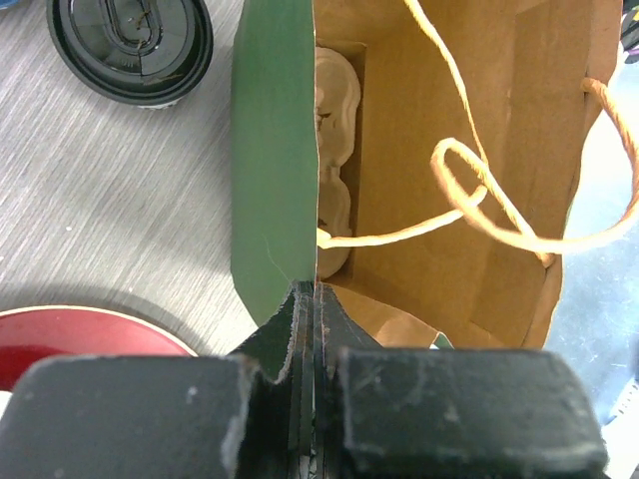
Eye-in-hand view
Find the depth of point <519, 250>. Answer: It's roughly 0.188 meters from the lens.
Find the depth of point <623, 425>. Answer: It's roughly 0.614 meters from the lens.
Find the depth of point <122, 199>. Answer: It's roughly 0.341 meters from the lens.
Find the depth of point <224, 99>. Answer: It's roughly 0.354 meters from the lens.
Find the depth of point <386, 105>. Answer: It's roughly 0.309 meters from the lens.
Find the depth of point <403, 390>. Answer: It's roughly 0.032 meters from the lens.
